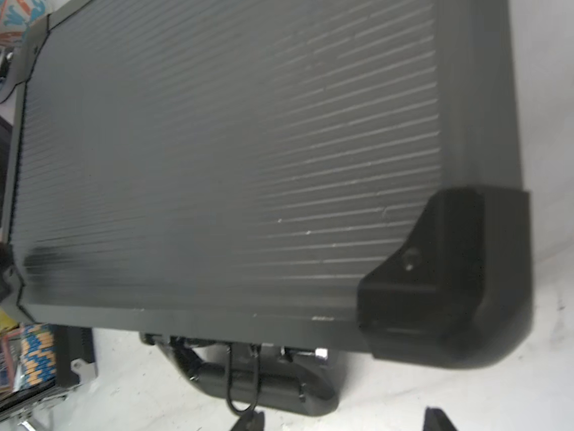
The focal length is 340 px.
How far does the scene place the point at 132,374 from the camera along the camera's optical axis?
13.12 inches

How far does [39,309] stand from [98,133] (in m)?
0.107

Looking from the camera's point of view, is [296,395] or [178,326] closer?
[178,326]

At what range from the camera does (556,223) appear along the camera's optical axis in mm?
153

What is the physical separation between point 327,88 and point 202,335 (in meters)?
0.107

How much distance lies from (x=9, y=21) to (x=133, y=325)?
0.548 meters

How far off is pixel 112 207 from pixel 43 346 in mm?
241

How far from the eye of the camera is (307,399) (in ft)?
0.635

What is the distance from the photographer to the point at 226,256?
14.8cm

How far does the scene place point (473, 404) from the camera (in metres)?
0.162

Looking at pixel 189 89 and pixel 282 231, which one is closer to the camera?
pixel 282 231

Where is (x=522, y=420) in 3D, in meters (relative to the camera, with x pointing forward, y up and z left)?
(0.147, -0.097, -0.119)

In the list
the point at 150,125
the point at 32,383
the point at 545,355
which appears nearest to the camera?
the point at 545,355

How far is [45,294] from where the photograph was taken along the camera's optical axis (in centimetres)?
23.0

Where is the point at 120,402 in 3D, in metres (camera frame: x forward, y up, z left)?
(0.338, -0.163, 0.151)

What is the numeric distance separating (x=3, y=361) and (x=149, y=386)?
6.55 inches

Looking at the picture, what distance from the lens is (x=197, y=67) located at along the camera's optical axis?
0.584ft

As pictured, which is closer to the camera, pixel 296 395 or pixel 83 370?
pixel 296 395

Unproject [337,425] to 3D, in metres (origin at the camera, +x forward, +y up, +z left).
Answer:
(0.206, -0.125, -0.033)

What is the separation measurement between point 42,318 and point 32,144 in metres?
0.114

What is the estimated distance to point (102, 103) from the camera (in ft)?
0.738

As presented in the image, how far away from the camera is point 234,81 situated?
161mm

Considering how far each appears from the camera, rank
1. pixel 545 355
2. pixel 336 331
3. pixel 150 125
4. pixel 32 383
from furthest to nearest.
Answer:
1. pixel 32 383
2. pixel 150 125
3. pixel 545 355
4. pixel 336 331
